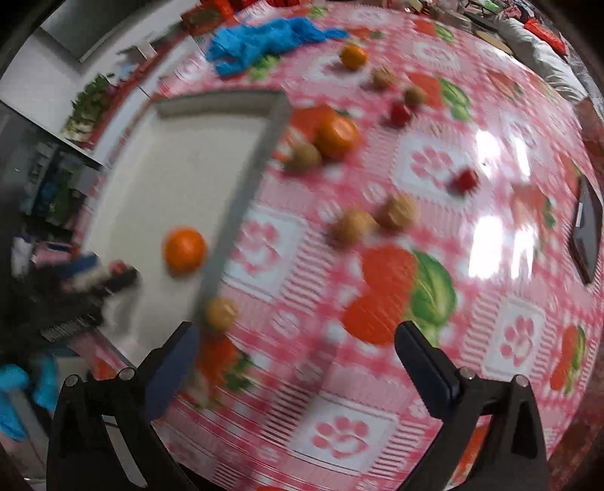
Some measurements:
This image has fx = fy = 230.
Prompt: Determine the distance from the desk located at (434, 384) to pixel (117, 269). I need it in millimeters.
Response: about 284 mm

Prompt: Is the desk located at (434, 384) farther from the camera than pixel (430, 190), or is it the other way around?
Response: pixel (430, 190)

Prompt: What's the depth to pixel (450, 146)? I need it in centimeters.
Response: about 17.2 cm

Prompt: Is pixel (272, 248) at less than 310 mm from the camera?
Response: yes

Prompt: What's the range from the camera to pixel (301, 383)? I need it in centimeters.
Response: about 16.3 cm

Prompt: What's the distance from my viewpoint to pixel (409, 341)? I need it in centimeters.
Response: about 8.8 cm

